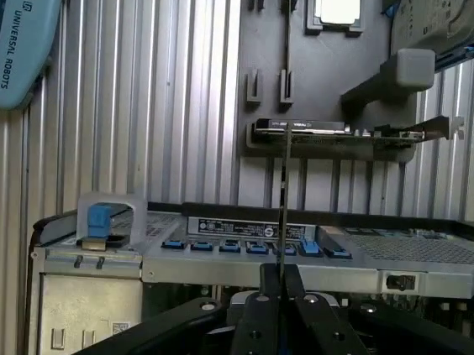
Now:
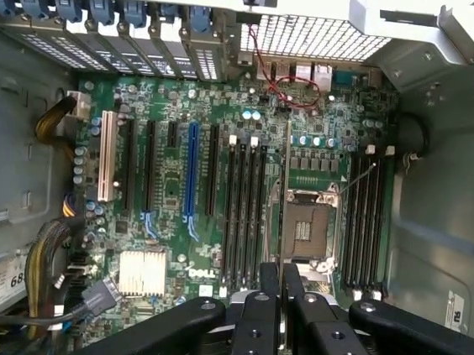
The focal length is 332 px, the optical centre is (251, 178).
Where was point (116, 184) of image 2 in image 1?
hidden
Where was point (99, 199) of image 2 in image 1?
hidden
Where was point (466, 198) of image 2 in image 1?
out of view
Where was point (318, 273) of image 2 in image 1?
out of view
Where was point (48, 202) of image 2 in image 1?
out of view
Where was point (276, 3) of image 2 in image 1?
[413, 287]
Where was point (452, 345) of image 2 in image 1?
on the gripper
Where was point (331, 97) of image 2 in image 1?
hidden
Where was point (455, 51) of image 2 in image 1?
out of view
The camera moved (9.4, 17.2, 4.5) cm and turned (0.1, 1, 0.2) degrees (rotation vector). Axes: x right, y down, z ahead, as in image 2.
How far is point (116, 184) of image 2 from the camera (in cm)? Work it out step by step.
Match in image 1: hidden, so can't triangulate
Estimated depth ~ 32.0 cm
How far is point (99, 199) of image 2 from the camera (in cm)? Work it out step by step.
Match in image 1: hidden, so can't triangulate
Estimated depth ~ 31.6 cm
